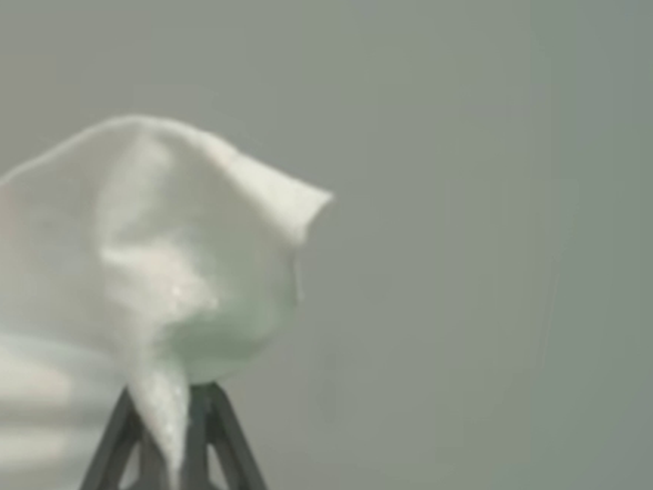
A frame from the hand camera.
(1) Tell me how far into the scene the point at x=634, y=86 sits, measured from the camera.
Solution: roughly 36 cm
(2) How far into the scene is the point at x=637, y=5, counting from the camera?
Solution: roughly 35 cm
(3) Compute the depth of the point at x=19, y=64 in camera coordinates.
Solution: roughly 31 cm
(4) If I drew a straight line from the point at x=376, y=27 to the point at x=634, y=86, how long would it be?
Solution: roughly 11 cm
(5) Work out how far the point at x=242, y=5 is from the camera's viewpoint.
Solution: roughly 32 cm
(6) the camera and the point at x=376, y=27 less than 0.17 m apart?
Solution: no
